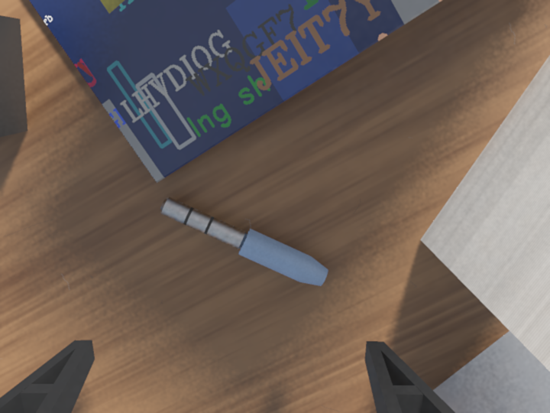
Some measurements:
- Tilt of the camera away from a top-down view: 15 deg
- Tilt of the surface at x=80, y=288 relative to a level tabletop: 0 deg
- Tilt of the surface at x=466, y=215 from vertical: 15 deg
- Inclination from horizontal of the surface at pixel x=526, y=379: 90 deg
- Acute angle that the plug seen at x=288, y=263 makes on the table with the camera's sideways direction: 25 deg
